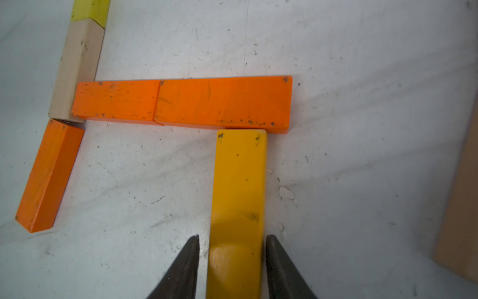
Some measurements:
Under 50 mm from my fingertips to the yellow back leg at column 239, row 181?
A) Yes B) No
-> A)
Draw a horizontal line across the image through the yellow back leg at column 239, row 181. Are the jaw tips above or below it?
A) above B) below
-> B)
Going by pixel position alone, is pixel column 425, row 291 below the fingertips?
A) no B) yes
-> B)
